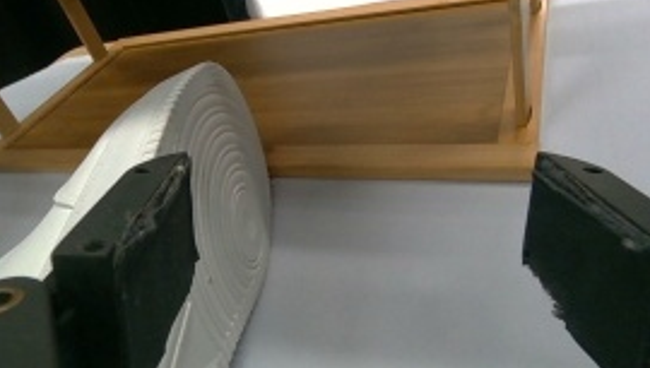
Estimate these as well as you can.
Input: How far away does the spot at pixel (509, 97) sit from the point where this was shot? Give it in centimetres. No need to be exact.
Output: 31
Input: What depth does the camera see the spot at pixel (641, 157) at? Give it in centimetres. No need to be exact.
Output: 26
Input: closest to cam between the spot at pixel (595, 309) and the spot at pixel (391, 85)?
Output: spot at pixel (595, 309)
Input: How far from the camera would you say the spot at pixel (528, 140) is? Give it in centimetres. No need to be exact.
Output: 28
Input: what's the real distance the spot at pixel (595, 309) to the spot at pixel (391, 85)
Give it in centimetres. No need to be exact.
Output: 30
Input: Guess how far the spot at pixel (458, 126) is from the lens. Give it in centimetres. No need to be exact.
Output: 31
Input: How far from the camera would you say the spot at pixel (583, 328) is? Give it in centimetres. No need to be exact.
Output: 9
